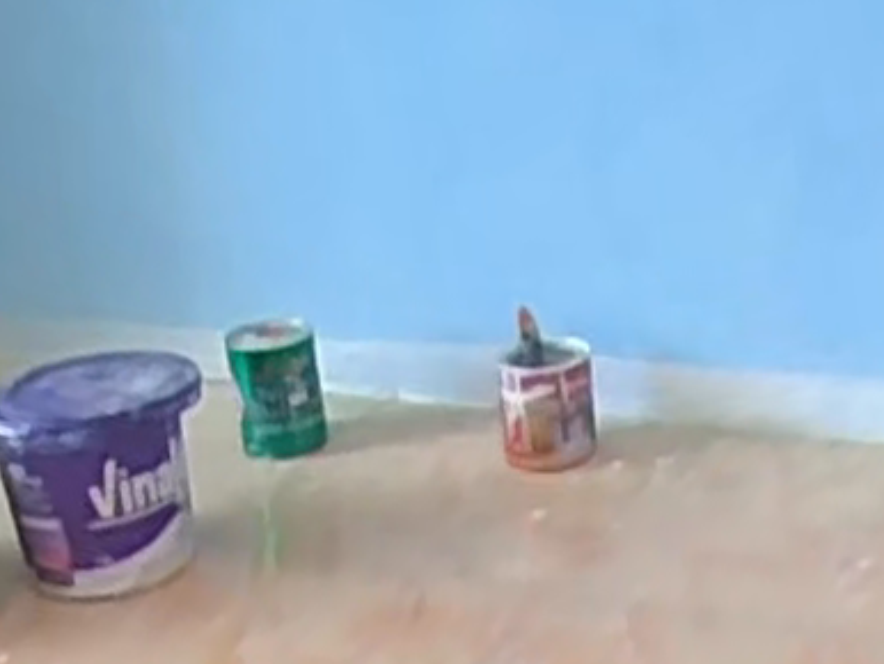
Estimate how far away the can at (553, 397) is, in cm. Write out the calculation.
Opposite edges: (547, 339), (547, 473)
Physical size: about 14.4 cm
Size in the image = 473 - 339 = 134 px
Focal length: about 1630 px
Distance = focal length * physical size / size in the image = 1630 * 14.4 / 134 = 175.2 cm
